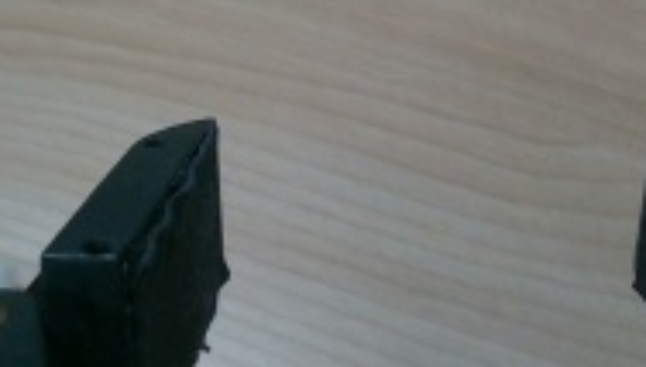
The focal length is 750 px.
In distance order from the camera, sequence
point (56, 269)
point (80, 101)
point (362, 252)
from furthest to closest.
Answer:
1. point (80, 101)
2. point (362, 252)
3. point (56, 269)

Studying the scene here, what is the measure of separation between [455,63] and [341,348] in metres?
0.084

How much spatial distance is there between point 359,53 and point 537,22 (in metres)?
0.051

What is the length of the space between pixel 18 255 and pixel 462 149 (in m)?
0.110

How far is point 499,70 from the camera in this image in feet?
0.643

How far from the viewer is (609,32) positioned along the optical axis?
0.198 meters

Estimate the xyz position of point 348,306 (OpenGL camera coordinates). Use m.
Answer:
(0.006, -0.027, -0.165)

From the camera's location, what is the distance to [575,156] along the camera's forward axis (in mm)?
178

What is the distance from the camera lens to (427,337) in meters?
0.158

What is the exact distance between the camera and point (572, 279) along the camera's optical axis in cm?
16.0

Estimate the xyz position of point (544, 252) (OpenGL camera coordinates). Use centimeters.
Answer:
(4.9, -1.5, -16.5)

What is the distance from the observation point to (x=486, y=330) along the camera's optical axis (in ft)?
0.516

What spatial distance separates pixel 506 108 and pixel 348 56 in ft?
0.153

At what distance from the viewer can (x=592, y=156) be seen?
0.580 feet

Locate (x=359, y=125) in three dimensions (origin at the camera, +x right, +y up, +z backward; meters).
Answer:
(0.010, 0.015, -0.193)

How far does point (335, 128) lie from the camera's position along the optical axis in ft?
0.632

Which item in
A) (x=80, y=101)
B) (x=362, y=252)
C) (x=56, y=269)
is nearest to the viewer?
(x=56, y=269)

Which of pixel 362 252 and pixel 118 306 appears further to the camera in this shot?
pixel 362 252

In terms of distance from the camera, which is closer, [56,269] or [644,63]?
[56,269]

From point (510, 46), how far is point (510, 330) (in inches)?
3.23

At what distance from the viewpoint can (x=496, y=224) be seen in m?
0.170
